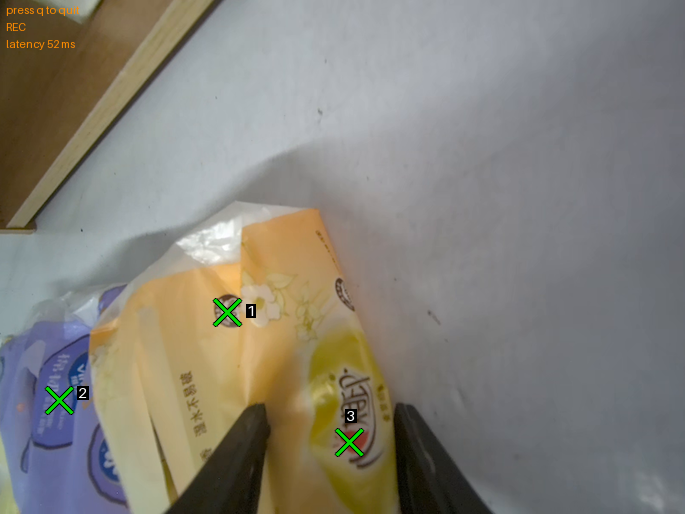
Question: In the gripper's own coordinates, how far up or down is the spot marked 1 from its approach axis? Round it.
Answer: 3 cm up

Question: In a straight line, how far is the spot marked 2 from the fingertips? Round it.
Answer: about 12 cm

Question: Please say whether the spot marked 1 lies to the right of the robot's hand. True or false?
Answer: false

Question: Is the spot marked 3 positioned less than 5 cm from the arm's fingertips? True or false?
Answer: true

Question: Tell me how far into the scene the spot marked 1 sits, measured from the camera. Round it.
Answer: about 9 cm

